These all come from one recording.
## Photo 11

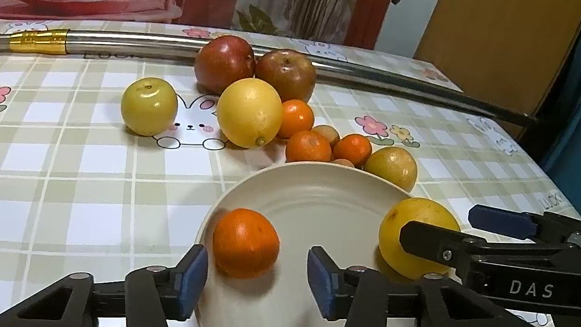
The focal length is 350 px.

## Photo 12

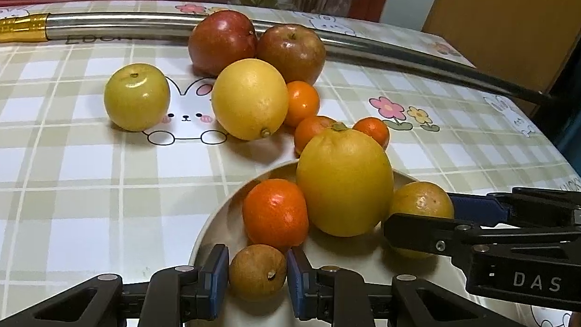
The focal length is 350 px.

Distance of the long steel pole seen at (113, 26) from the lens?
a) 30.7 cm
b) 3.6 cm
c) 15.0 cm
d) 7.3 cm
a)
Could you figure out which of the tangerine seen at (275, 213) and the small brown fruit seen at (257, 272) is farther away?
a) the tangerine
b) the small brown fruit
a)
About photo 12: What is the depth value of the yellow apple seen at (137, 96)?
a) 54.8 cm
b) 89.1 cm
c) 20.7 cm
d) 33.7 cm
c)
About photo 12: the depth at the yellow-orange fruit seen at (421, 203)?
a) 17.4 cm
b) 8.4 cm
a)
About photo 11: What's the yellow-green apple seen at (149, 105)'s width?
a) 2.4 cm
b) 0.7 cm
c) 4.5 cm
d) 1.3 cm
c)
